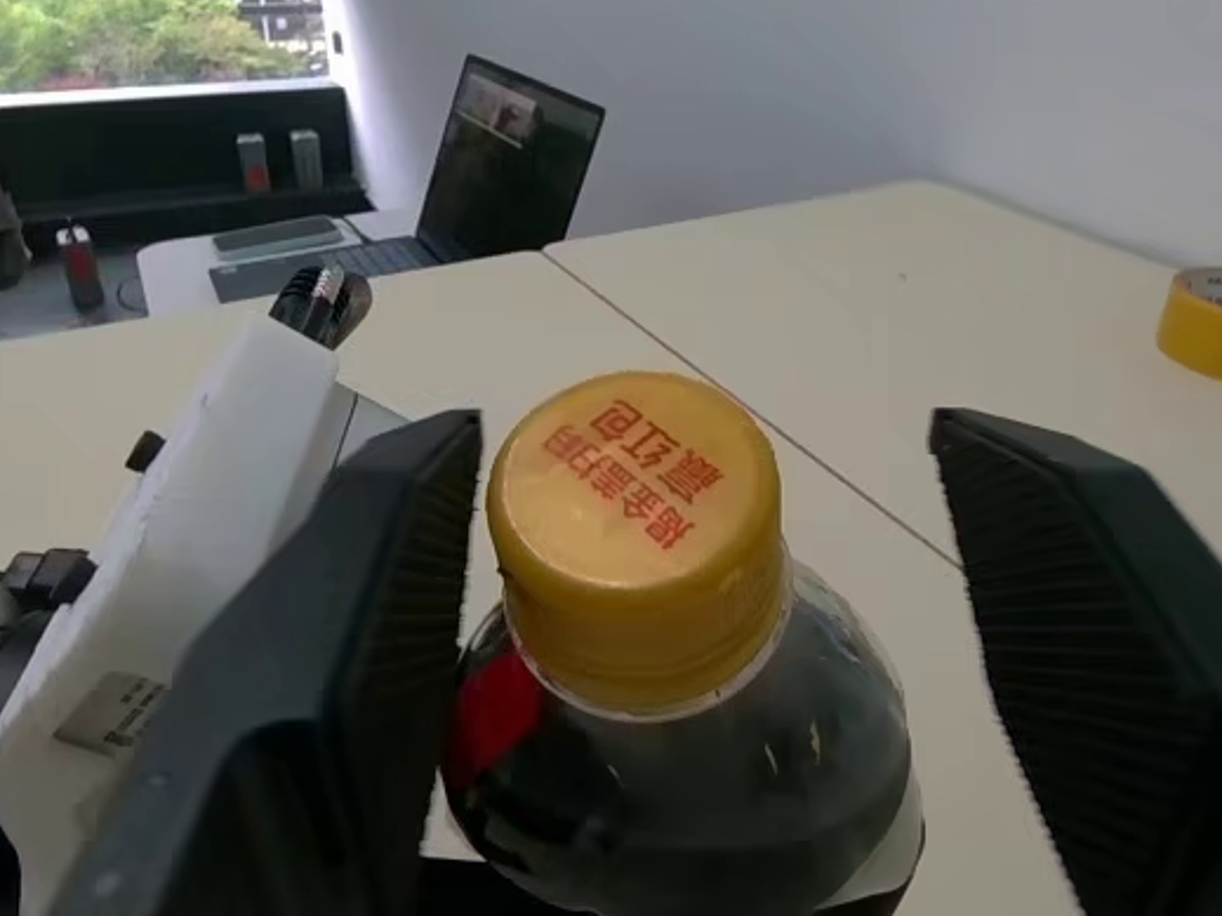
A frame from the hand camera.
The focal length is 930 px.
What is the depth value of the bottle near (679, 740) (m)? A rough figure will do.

Close to 0.08 metres.

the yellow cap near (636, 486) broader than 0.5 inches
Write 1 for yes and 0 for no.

1

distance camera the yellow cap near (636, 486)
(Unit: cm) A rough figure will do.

Close to 8 centimetres.

